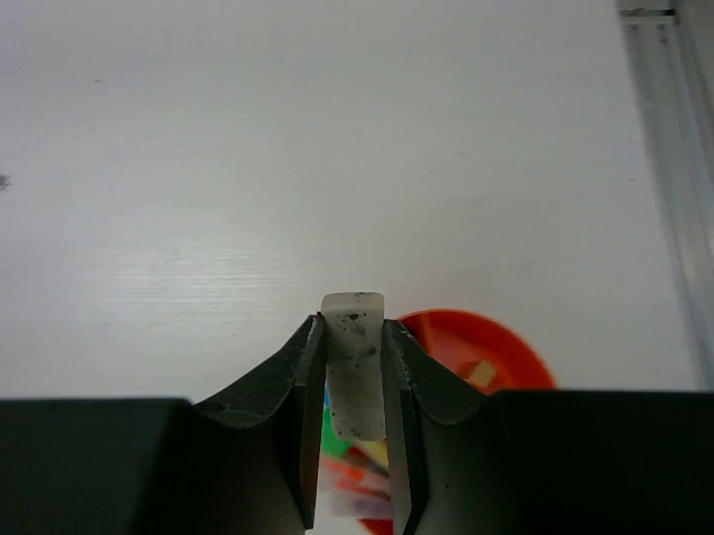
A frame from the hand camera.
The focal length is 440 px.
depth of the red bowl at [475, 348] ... 31.9 cm
